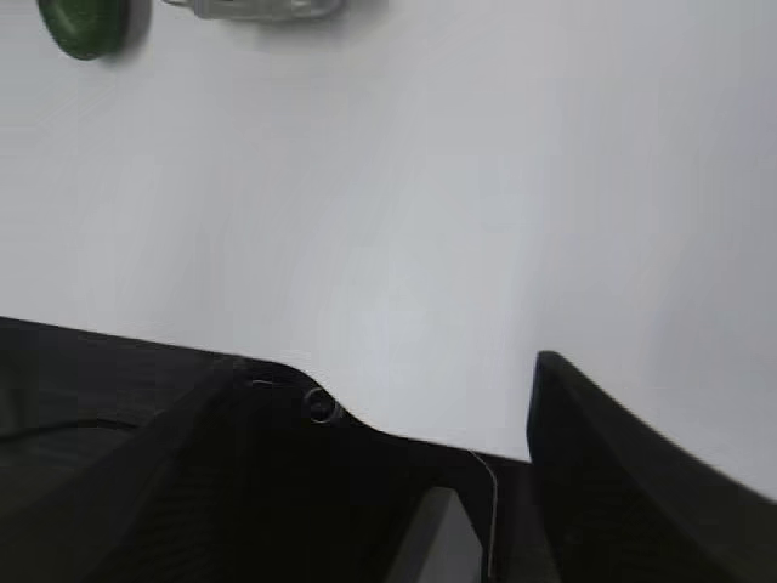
1. Along the direction of approach, how far does the cucumber at <84, 24> lie ahead of the tips? A rough figure will do.
Still 24 cm.
2. alignment move for the cucumber at <84, 24>? A rough figure will do.
Needs 15 cm to the left and 6 cm up to point at the cucumber at <84, 24>.
